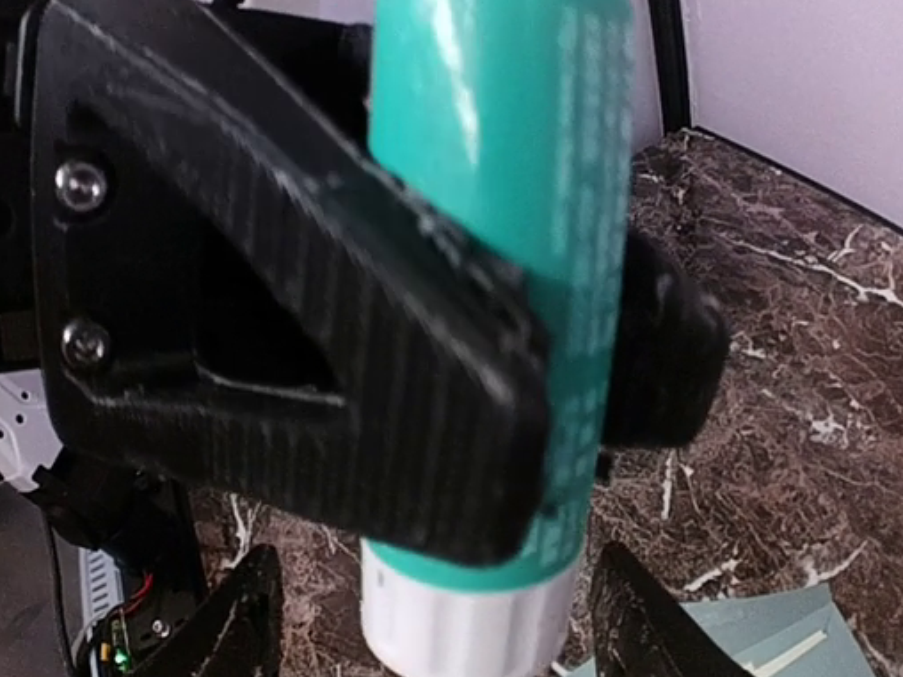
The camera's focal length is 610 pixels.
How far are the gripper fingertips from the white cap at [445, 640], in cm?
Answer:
Approx. 4.6 centimeters.
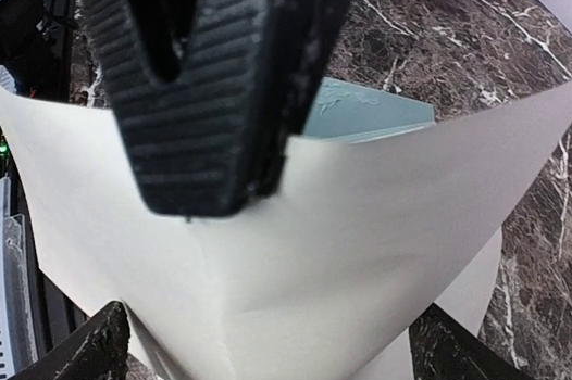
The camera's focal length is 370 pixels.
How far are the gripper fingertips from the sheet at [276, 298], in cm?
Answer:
Approx. 5.5 centimeters.
